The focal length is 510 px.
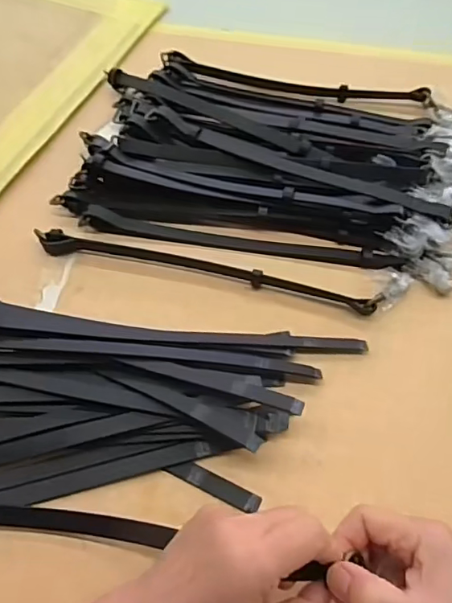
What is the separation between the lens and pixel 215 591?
0.253 meters

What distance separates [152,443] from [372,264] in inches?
10.82

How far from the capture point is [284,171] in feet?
1.812

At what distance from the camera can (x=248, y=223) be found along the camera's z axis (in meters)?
0.538

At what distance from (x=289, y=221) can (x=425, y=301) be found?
15.8 cm

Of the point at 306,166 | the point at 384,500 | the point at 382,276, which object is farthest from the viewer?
the point at 306,166

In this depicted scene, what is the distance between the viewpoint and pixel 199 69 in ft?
2.223

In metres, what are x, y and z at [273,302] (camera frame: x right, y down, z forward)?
(0.046, 0.002, 0.483)

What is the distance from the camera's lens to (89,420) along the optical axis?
15.89 inches

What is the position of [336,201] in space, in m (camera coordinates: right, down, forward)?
(0.116, -0.102, 0.529)

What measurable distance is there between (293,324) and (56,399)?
21.8 cm

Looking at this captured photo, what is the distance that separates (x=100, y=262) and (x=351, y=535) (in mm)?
347

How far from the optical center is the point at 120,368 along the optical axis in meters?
0.432

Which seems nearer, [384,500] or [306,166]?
[384,500]

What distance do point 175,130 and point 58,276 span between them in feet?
0.692

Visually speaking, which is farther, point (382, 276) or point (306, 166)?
point (306, 166)

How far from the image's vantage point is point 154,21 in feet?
2.516

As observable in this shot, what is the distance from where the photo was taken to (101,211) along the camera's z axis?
53.1 centimetres

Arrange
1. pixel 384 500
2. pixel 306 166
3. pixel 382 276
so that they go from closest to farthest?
pixel 384 500 → pixel 382 276 → pixel 306 166

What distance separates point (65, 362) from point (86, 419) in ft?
0.201

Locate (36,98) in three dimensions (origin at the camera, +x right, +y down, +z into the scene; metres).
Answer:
(-0.233, -0.249, 0.653)

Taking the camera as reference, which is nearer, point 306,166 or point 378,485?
point 378,485

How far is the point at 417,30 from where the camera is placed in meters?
0.947
